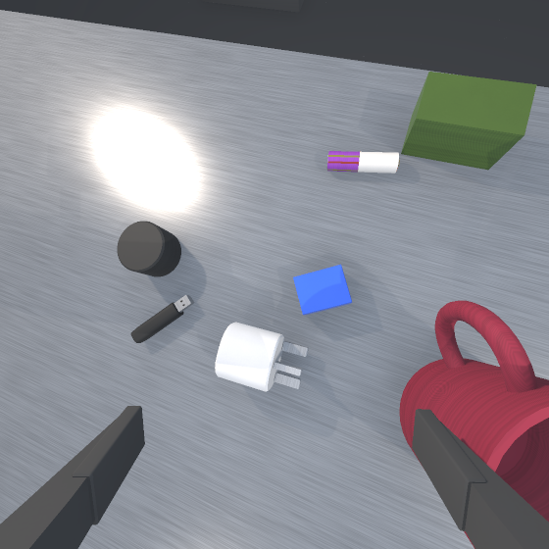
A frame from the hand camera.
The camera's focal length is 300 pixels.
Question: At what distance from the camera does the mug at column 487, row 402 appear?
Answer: 11.8 centimetres

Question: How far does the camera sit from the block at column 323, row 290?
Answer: 20.6 centimetres

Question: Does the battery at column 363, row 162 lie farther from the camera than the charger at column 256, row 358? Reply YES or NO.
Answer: YES

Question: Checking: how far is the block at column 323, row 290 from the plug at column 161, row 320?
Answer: 12.4 centimetres

